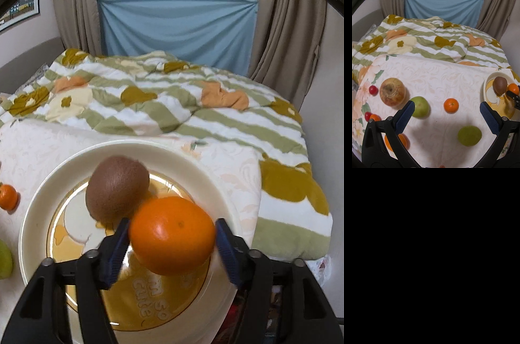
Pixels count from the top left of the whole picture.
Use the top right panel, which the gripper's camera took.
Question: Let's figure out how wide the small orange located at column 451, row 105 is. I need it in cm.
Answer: 3.7 centimeters

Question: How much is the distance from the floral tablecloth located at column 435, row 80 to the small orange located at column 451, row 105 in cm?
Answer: 9.6 centimeters

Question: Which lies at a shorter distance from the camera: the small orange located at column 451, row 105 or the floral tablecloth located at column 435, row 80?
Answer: the small orange

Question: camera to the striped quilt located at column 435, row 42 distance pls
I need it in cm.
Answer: 58.9 centimeters

